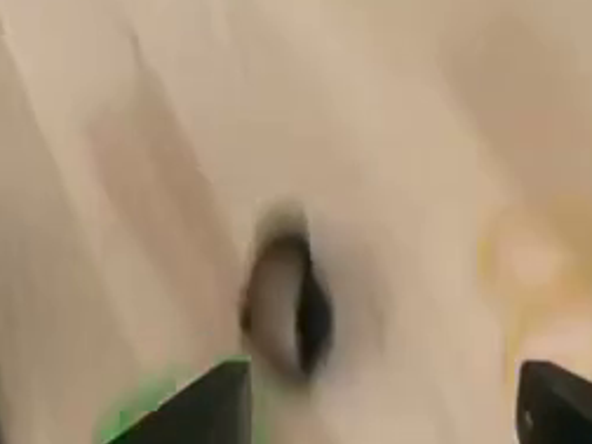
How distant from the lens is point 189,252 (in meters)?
0.268

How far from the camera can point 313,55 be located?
0.966 feet

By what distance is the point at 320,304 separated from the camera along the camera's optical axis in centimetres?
24.7

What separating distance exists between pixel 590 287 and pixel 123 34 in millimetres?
201

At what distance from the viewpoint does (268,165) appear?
10.95 inches

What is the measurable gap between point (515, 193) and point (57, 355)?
16.5 cm

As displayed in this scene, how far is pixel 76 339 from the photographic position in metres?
0.261

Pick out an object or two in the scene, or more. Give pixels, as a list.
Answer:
- faint yellow ring (590,257)

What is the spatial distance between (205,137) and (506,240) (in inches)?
4.51

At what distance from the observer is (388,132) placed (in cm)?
27.7

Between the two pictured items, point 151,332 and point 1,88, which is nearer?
point 151,332

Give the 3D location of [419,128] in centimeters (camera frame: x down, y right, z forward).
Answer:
(-3.4, 4.5, 27.6)

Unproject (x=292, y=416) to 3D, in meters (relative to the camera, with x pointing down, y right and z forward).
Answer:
(0.062, -0.001, 0.241)

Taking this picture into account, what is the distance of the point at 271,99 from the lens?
28.9 centimetres

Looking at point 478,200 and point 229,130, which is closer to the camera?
point 478,200

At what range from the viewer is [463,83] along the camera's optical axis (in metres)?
0.281

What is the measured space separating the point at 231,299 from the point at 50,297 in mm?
64

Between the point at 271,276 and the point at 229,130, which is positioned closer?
the point at 271,276
